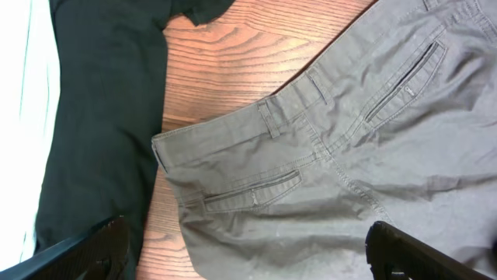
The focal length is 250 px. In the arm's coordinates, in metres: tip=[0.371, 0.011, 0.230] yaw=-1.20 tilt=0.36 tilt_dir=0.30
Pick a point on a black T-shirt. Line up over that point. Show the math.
Black T-shirt: pixel (97, 187)
Going straight down, the gripper lands at: (244, 149)
Offset right in the picture ≈ -0.185 m
Offset up in the picture ≈ -0.047 m
Picture right, in the arm's axes = (cos(yaw), sin(yaw)) = (cos(-1.20), sin(-1.20)) = (0.362, -0.932)
Picture up, in the arm's axes = (-sin(yaw), cos(yaw)) = (0.932, 0.362)
Move = offset right × picture right + offset up × picture up = -0.185 × (0.362, -0.932) + (-0.047) × (0.932, 0.362) = (-0.111, 0.155) m
Target = tip + move = (0.371, 0.011) + (-0.111, 0.155) = (0.260, 0.166) m
Distance to move = √((-0.111)² + 0.155²) = 0.191 m
Lined up to begin with (within 0.02 m)? 0.191 ≥ 0.02, so no
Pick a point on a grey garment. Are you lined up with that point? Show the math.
Grey garment: pixel (365, 148)
Going straight down, the gripper lands at: (244, 149)
Offset right in the picture ≈ 0.159 m
Offset up in the picture ≈ 0.004 m
Picture right, in the arm's axes = (cos(yaw), sin(yaw)) = (cos(-1.20), sin(-1.20)) = (0.362, -0.932)
Picture up, in the arm's axes = (-sin(yaw), cos(yaw)) = (0.932, 0.362)
Move = offset right × picture right + offset up × picture up = 0.159 × (0.362, -0.932) + 0.004 × (0.932, 0.362) = (0.061, -0.147) m
Target = tip + move = (0.371, 0.011) + (0.061, -0.147) = (0.432, -0.136) m
Distance to move = √(0.061² + (-0.147)²) = 0.159 m
Lined up (within 0.02 m)? 0.159 ≥ 0.02, so no
